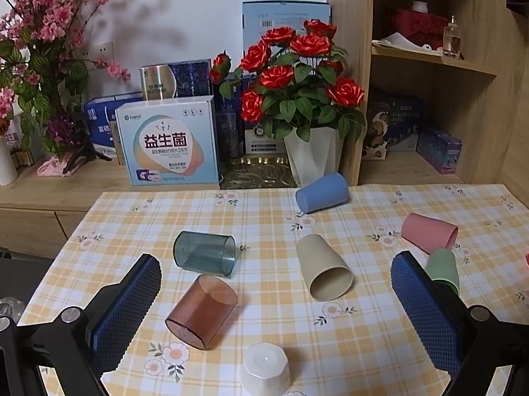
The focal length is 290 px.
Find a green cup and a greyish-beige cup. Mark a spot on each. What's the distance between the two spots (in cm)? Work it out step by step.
Green cup: at (442, 262), depth ~ 38.9 cm
Greyish-beige cup: at (321, 262), depth ~ 40.4 cm
Offset in the image plane ~ 20.3 cm
Depth offset = 40.4 - 38.9 = 1.5 cm
Distance = sqrt(offset in the image plane**2 + depth offset**2) = sqrt(20.3**2 + 1.5**2) = 20.4 cm
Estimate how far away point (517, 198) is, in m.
0.651
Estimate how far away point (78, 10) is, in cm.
74.5
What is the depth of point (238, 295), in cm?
42.8
